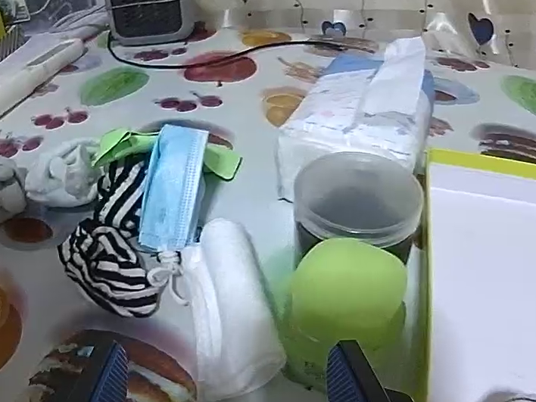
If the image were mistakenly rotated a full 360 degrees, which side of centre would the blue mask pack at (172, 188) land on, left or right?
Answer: left
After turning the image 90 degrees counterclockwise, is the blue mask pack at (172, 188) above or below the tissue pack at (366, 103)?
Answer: below
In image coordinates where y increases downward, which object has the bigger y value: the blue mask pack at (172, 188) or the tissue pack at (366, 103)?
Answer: the blue mask pack
